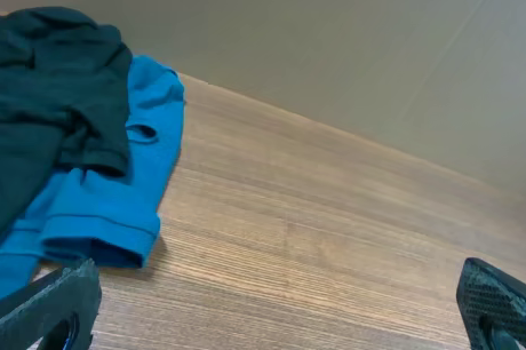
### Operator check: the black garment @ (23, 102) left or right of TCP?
Left.

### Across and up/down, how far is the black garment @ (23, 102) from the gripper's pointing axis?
0.227 m to the left and 0.037 m down.

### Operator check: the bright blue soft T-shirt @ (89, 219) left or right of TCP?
Left.

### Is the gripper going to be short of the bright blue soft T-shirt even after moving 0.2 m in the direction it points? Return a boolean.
False

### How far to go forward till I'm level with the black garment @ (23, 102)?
0.235 m.

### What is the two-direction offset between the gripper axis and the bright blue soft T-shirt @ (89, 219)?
0.138 m to the left and 0.092 m down.

